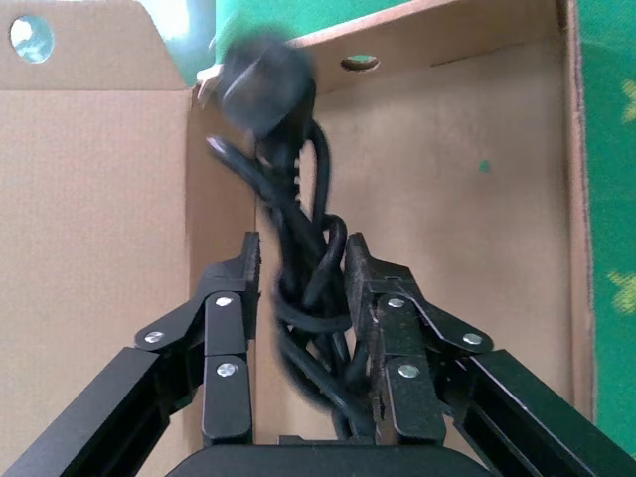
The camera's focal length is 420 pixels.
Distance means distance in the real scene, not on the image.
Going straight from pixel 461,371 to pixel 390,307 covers 2 cm.
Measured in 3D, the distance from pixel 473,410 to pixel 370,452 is 4 cm.
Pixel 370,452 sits 7 cm from the camera.
